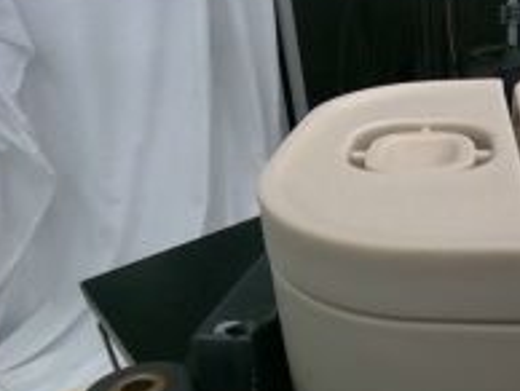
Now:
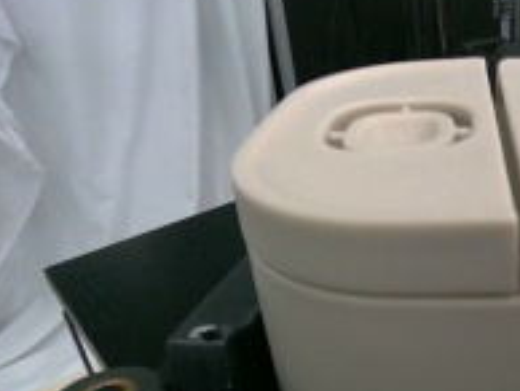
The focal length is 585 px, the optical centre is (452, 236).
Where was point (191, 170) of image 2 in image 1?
[201, 175]
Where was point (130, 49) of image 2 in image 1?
[141, 55]
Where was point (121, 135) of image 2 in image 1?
[133, 139]
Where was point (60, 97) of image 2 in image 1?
[73, 102]
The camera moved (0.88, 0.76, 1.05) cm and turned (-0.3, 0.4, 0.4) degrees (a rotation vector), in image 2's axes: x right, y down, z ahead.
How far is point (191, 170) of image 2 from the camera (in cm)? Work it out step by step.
Match in image 1: (201, 175)
Lens distortion: small
With the camera's turn undone = (201, 175) rotated by (0.3, -0.4, -0.4) degrees = (196, 173)
Shift in x = 196 - 191 = 5 px, too small to triangulate
Depth ≈ 165.4 cm
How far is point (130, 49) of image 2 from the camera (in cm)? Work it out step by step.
Match in image 1: (141, 55)
Lens distortion: small
With the camera's turn undone = (141, 55) rotated by (0.3, -0.4, -0.4) degrees = (134, 53)
Shift in x = 134 - 130 = 4 px, too small to triangulate
Depth ≈ 153.3 cm
